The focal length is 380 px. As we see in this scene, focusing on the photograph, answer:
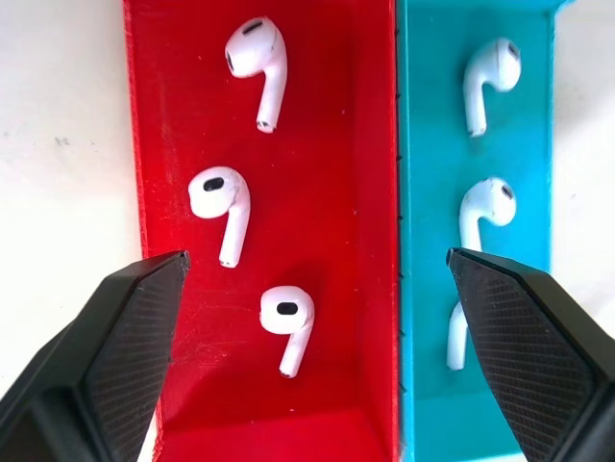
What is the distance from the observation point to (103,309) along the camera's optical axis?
2.62 inches

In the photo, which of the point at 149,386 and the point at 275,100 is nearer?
the point at 149,386

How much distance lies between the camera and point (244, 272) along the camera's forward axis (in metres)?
0.16

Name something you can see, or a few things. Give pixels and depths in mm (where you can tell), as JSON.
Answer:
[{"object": "red plastic tray", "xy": [346, 192]}, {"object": "tiny white earbuds", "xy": [223, 197], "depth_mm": 138}, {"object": "blue plastic tray", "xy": [428, 144]}]

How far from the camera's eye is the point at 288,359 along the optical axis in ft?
0.52

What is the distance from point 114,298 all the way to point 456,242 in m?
0.14

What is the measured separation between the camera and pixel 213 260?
15.8 centimetres

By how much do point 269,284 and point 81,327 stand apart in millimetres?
103

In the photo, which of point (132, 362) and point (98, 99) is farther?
point (98, 99)

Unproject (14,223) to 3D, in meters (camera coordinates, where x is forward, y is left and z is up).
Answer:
(0.148, 0.114, 0.004)

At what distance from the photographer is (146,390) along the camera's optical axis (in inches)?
2.94

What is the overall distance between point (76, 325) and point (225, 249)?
0.09 meters

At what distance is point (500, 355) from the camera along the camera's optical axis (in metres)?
0.08

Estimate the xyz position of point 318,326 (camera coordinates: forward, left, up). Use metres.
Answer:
(0.169, -0.007, -0.042)

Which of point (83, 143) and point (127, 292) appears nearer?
point (127, 292)

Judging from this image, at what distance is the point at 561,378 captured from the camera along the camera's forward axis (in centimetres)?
6.2

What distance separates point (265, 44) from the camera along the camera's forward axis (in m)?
0.13

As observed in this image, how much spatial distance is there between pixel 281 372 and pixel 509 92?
0.16 m
